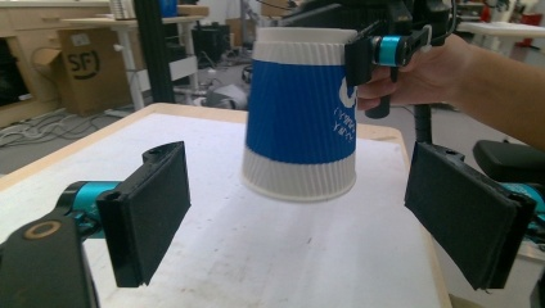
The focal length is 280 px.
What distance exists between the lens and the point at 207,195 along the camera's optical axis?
348 millimetres

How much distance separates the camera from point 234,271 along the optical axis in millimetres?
252

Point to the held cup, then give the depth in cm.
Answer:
(302, 122), 14.2 cm

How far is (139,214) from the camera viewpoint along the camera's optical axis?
65 mm

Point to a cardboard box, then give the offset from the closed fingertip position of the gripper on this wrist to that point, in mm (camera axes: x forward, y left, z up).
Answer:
(82,67), offset (2038, 1486, 680)

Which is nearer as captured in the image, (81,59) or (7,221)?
(7,221)

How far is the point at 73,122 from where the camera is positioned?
2.160 meters

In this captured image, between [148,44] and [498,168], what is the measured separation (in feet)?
4.341

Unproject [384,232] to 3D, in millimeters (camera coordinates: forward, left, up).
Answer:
(295, -119, -84)

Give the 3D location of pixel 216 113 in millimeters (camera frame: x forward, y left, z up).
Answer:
(611, 123, 88)

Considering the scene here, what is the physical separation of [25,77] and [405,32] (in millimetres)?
2852

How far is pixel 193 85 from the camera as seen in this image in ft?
9.003

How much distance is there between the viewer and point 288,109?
14.1 centimetres

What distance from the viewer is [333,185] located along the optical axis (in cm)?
15.6

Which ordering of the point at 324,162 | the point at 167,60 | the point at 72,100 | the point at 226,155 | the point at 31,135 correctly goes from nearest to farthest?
the point at 324,162 → the point at 226,155 → the point at 167,60 → the point at 31,135 → the point at 72,100

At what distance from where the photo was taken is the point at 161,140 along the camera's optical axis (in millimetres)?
484

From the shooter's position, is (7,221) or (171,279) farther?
(7,221)

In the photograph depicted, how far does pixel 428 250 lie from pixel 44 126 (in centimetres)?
263.1

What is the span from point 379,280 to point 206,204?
0.201 metres
